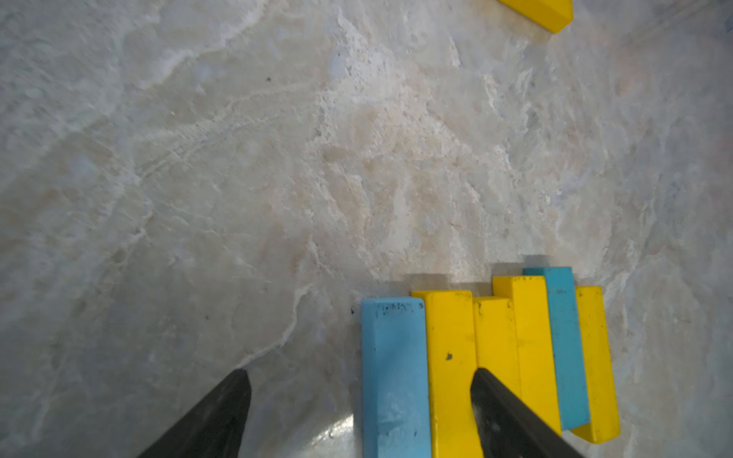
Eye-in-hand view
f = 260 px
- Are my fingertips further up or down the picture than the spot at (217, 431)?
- In the picture, the fingertips appear further up.
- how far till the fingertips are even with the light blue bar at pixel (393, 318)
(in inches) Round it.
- 1 in forward.
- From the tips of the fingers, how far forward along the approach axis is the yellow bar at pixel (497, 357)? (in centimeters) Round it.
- It's 3 cm.
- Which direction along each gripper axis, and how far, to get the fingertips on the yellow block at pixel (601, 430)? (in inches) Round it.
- Go 6 in right, 4 in down and 1 in forward.
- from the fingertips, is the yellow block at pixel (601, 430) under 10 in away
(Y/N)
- Y.
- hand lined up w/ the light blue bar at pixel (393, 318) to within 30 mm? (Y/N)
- Y.
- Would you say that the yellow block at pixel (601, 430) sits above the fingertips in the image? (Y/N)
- N.
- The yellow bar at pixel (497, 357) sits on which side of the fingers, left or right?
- Right, that's it.
